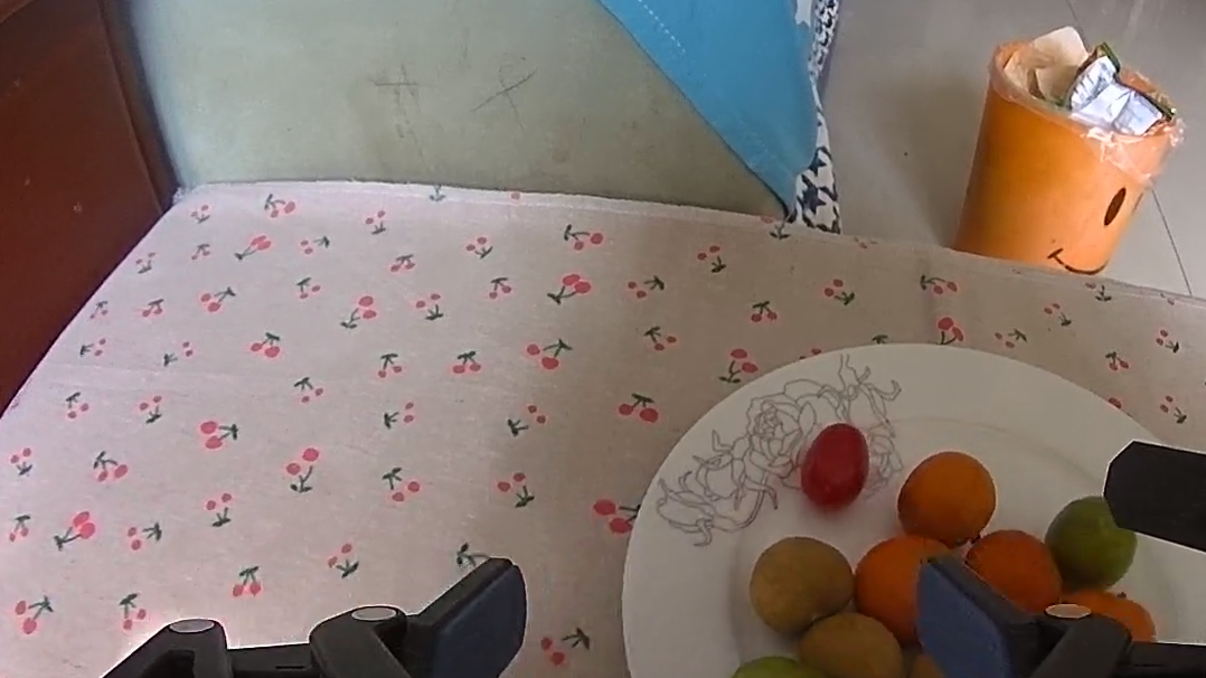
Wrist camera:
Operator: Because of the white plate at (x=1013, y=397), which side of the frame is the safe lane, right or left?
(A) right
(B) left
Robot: (B)
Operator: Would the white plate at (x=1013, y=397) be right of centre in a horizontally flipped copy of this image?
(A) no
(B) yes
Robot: (A)
